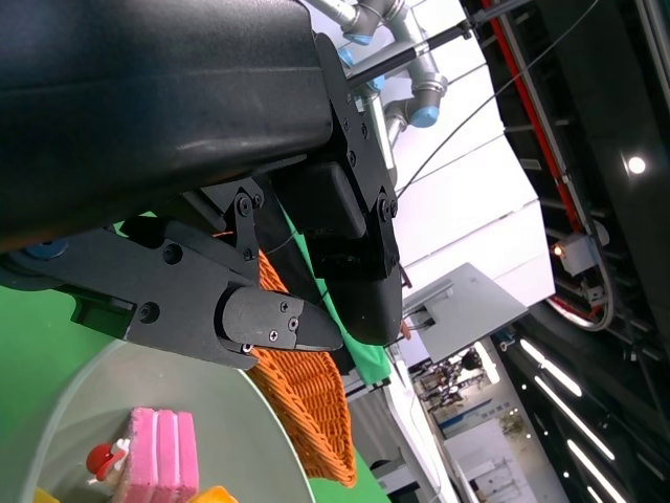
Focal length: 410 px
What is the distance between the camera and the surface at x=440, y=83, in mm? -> It's about 1526 millimeters away.
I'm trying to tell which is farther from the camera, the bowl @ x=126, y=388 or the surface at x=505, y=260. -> I'd go with the surface at x=505, y=260.
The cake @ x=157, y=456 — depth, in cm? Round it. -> 19 centimeters or so.
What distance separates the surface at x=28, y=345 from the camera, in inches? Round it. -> About 9 inches.
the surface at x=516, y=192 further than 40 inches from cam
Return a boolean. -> true
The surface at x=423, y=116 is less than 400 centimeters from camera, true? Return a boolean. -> true
